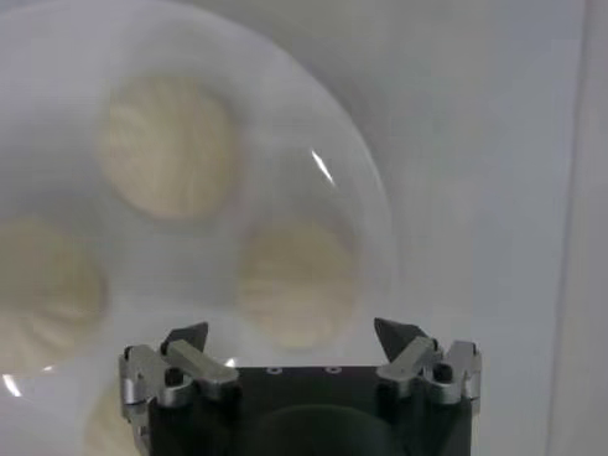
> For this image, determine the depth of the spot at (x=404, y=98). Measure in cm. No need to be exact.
32 centimetres
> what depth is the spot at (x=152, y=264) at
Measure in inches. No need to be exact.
9 inches
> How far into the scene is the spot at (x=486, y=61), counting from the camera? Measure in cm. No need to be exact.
35 centimetres
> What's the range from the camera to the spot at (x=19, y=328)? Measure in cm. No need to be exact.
21 centimetres
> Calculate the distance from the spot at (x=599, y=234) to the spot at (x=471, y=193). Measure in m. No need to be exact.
0.13 metres
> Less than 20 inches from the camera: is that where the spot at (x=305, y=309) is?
yes
